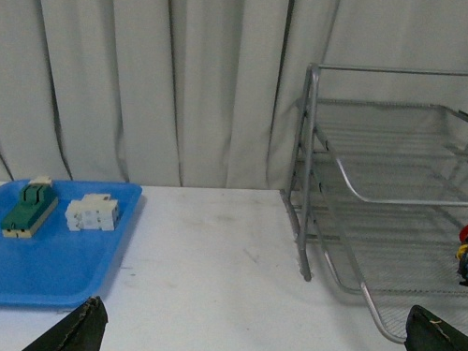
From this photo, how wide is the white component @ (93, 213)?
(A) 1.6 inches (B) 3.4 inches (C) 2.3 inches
B
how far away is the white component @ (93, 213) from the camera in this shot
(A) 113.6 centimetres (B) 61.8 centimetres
B
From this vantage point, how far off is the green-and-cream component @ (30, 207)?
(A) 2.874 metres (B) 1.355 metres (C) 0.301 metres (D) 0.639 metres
D
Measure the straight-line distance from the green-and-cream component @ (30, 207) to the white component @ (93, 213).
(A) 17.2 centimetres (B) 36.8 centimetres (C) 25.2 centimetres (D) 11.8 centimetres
D
